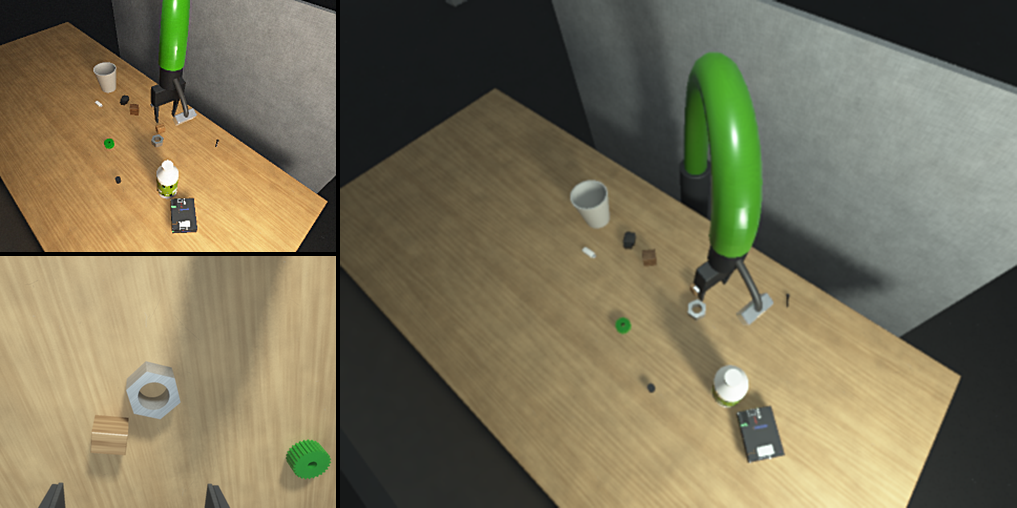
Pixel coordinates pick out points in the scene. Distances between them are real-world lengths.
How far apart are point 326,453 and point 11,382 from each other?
285 mm

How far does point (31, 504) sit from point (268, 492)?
9.73 inches

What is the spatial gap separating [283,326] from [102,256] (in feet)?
0.48

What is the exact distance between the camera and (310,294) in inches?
9.12

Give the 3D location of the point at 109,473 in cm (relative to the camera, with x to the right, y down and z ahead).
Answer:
(-5.8, 9.1, 29.3)

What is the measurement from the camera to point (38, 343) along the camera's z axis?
8.94 inches

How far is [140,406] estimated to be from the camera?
0.780 feet

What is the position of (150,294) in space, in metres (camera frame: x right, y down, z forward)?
(-0.013, -0.064, 0.219)

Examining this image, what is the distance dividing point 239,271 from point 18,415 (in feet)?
0.70

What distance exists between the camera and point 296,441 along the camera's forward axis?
297mm

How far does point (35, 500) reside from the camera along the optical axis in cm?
30.0

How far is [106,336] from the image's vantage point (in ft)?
0.76

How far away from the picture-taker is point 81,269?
8.13 inches

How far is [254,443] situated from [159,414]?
0.352ft

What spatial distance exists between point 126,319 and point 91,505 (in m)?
0.20

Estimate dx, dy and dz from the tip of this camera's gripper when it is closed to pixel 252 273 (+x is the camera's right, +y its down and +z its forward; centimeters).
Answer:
(7.3, -12.2, 10.6)

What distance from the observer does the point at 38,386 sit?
244 millimetres

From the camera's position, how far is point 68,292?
8.37 inches

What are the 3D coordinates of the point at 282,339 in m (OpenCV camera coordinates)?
(0.091, -0.034, 0.246)
